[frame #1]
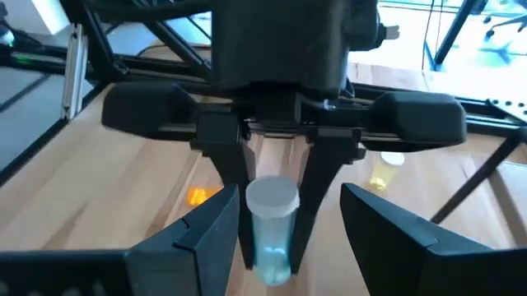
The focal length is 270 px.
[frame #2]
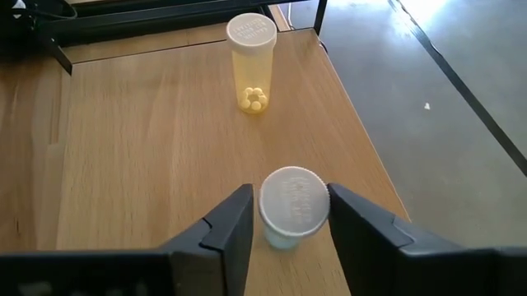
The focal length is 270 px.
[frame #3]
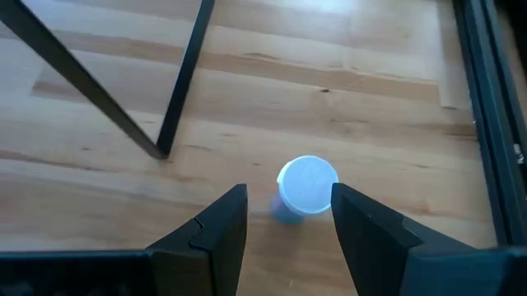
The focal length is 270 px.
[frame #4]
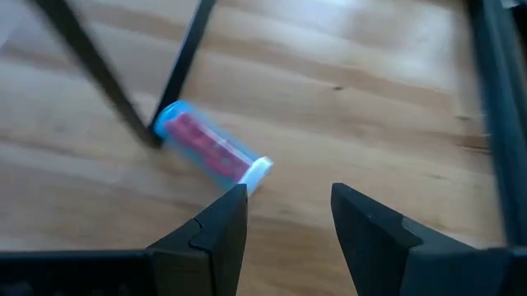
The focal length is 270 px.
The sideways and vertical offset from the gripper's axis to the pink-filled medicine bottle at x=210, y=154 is 40 mm left and 5 mm up.
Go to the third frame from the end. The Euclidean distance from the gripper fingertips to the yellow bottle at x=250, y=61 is 78 mm.
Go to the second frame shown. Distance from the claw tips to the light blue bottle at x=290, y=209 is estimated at 16 mm.
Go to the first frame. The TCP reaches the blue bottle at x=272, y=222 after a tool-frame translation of 9 mm left, 25 mm down and 16 mm forward.
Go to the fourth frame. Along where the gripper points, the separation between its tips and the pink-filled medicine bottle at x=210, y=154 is 31 mm.
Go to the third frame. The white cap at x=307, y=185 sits 9 mm from the gripper's fingertips.
